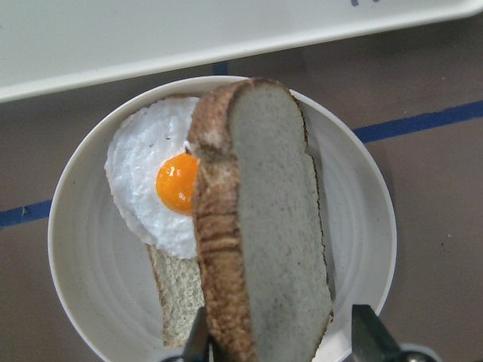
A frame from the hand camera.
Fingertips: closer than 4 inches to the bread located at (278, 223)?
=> Yes.
